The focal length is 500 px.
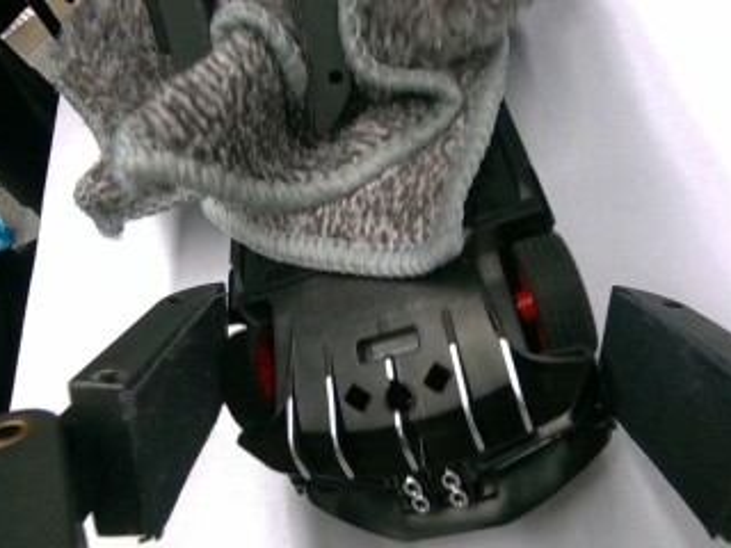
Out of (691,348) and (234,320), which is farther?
(234,320)

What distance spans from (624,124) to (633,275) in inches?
1.86

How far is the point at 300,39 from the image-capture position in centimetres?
9.6

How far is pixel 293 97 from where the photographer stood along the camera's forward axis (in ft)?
0.319

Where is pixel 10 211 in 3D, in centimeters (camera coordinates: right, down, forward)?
(-82.6, -14.6, 114.5)

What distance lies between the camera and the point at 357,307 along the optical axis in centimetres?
9.2

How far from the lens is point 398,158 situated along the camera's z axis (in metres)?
0.098

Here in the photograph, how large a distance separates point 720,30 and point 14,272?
13.69 inches

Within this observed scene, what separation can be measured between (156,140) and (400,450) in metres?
0.066

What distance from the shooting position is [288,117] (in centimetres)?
9.9

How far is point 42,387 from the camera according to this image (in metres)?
0.143

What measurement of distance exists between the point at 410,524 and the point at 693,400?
2.24 inches

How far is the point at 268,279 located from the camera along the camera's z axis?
94mm

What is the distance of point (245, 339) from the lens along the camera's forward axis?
84 millimetres

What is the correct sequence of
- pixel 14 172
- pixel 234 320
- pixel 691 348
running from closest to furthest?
pixel 691 348 < pixel 234 320 < pixel 14 172

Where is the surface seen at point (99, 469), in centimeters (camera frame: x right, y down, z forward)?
(-3.3, 2.4, 6.2)

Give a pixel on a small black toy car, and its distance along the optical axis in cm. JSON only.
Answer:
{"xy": [407, 400], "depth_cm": 8.5}
